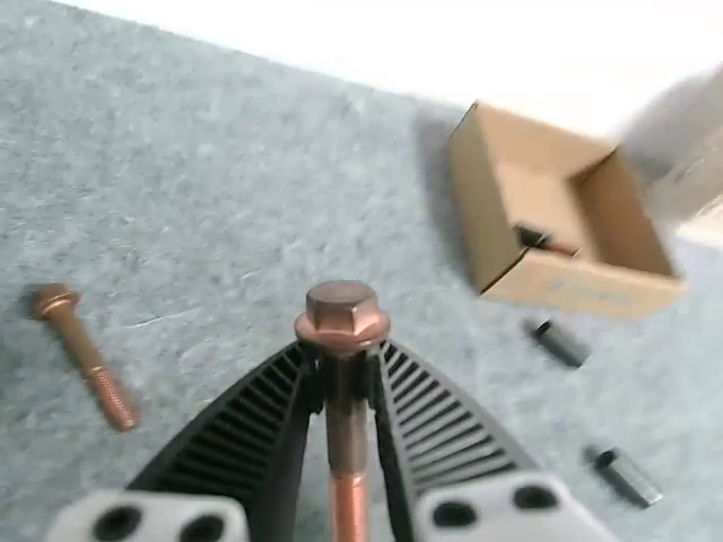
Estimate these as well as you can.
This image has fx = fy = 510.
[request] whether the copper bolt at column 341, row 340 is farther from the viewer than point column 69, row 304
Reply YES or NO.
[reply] NO
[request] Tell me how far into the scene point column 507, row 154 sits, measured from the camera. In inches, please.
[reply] 18.3 inches
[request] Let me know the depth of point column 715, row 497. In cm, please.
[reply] 36.1 centimeters
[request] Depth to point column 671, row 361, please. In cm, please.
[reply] 42.8 centimeters
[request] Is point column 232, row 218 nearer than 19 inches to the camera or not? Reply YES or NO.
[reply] YES
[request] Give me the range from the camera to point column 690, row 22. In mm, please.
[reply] 429 millimeters
